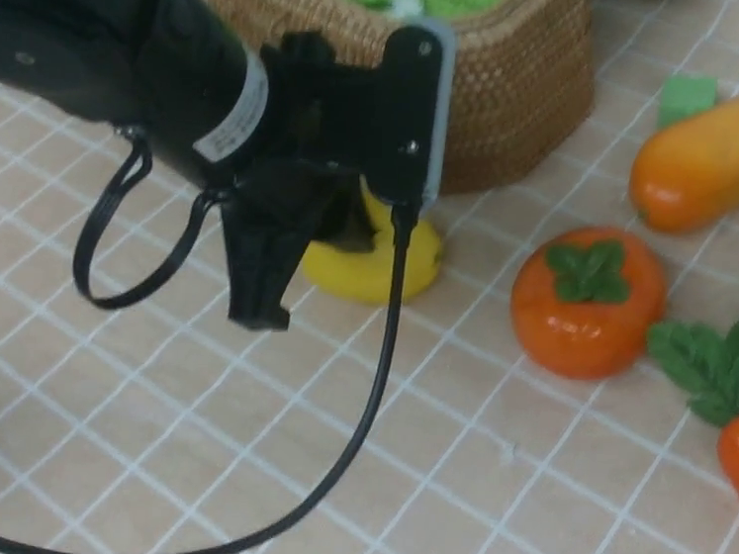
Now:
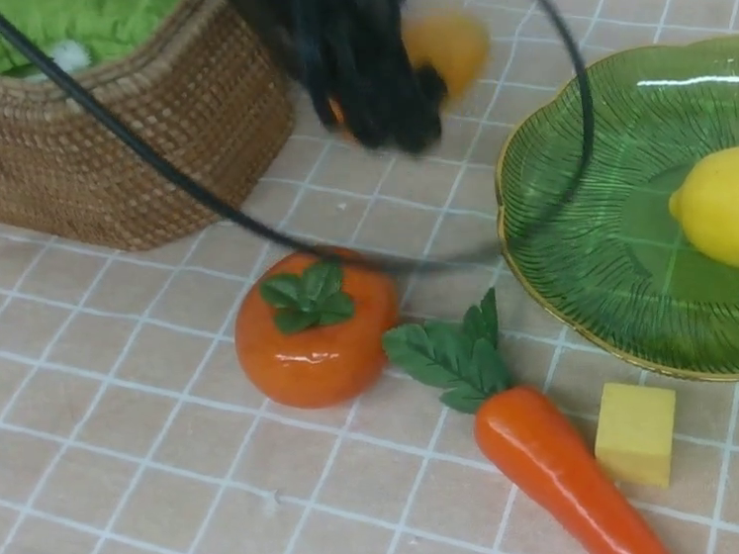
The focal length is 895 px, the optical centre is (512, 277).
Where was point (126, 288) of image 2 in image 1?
hidden
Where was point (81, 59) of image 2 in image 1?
[416, 9]
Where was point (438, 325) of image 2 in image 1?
[704, 331]
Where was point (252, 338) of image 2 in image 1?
[530, 296]
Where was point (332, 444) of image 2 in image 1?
[573, 416]
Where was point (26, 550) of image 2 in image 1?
[290, 432]
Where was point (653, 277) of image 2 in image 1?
out of view
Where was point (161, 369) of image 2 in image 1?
[432, 305]
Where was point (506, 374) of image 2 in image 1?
out of view
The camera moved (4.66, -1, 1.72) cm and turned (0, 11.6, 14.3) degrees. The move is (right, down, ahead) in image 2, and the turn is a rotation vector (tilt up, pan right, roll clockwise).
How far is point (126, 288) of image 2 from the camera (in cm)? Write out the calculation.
Match in image 1: hidden, so can't triangulate
Depth ≈ 54.3 cm
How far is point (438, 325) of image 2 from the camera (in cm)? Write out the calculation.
Match in image 1: (704, 331)
Lens distortion: small
With the camera's turn undone = (704, 331) rotated by (0, -11.6, -14.3) degrees = (529, 304)
Disparity in x = 529 − 438 = 91 px
Pixels from centre = 529 − 512 = 17 px
Depth = (focal length × move right − pixels from centre × move ahead) ÷ disparity = (895 × 4.66 − 17 × 1.72) ÷ 91 = (4170.7 − 29.24) ÷ 91 = 4141.46 ÷ 91 = 45.5 cm
